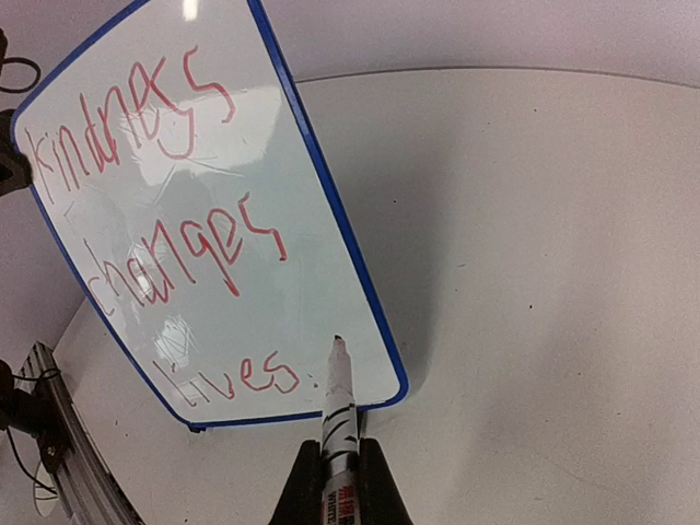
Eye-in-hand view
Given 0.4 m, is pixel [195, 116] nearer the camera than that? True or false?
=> True
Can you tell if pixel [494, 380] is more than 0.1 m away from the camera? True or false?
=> True
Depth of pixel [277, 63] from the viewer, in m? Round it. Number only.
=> 0.17
